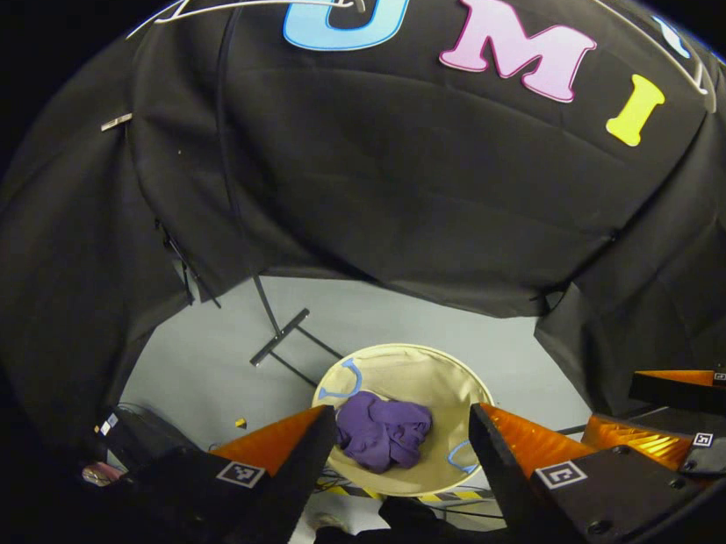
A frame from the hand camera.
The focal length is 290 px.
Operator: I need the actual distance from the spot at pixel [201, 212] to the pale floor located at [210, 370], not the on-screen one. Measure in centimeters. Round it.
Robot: 66 cm
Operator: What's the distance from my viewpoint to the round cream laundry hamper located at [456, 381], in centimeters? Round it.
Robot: 56 cm
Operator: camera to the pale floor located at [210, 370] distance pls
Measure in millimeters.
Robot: 907 mm
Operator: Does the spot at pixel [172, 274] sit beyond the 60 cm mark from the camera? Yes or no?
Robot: yes
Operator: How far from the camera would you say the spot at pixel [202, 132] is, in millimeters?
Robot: 615 mm
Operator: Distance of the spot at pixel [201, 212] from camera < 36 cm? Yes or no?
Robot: no
